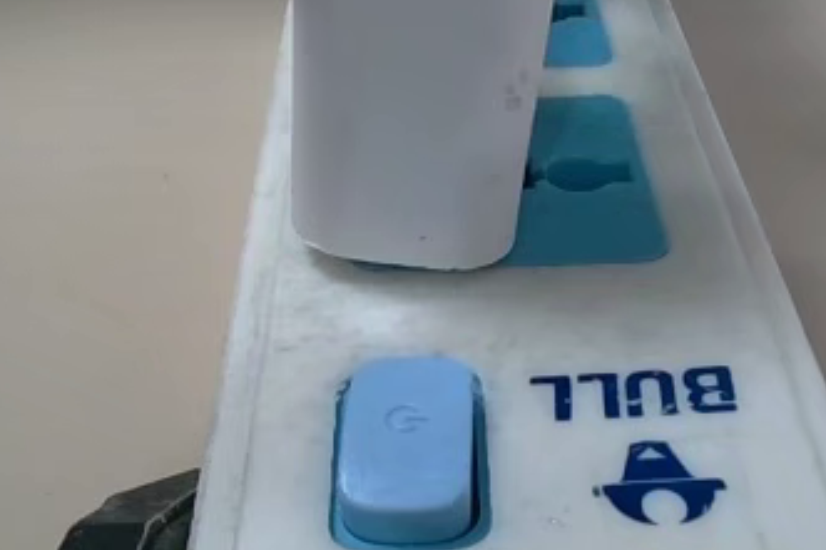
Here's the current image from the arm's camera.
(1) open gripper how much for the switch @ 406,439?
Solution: 1.0 cm
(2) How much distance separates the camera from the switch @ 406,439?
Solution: 7.9 cm
